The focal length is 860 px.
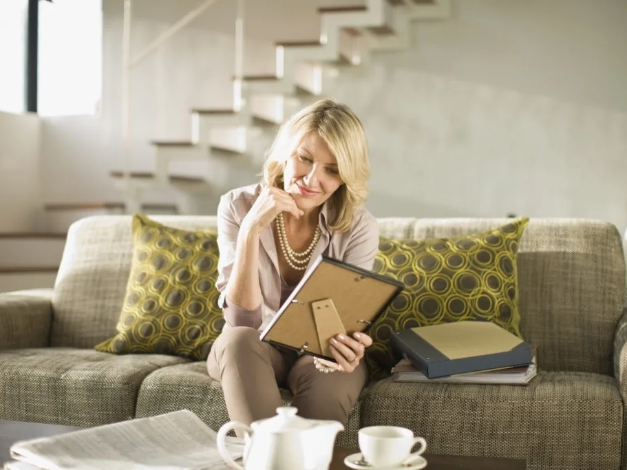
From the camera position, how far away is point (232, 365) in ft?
5.78

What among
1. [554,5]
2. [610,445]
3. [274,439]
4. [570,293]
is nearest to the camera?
[274,439]

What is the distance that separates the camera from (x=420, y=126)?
212 inches

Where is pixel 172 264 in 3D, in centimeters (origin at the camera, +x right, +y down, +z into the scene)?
(-42, 9, 256)

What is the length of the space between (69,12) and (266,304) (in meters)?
4.78

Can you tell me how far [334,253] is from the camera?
214 centimetres

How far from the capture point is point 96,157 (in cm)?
610

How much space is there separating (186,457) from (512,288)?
1307 millimetres

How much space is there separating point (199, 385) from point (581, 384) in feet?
3.03

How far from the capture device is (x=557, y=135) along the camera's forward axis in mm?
5122

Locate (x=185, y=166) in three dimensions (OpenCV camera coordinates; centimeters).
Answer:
(-88, -48, 590)

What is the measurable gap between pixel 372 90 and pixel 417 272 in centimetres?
325

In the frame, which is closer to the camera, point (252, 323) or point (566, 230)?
point (252, 323)

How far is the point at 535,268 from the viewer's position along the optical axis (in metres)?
2.48

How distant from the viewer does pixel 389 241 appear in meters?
2.50

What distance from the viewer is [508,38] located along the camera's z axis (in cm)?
522

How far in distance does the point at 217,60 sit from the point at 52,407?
4012 mm

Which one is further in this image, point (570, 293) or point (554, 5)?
point (554, 5)

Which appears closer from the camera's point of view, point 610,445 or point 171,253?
point 610,445

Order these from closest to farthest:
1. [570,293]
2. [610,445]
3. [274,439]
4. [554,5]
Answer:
[274,439], [610,445], [570,293], [554,5]

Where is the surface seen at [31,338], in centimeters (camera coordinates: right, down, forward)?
(-87, 32, 263)

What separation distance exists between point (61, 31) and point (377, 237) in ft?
15.6

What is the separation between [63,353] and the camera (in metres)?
2.45
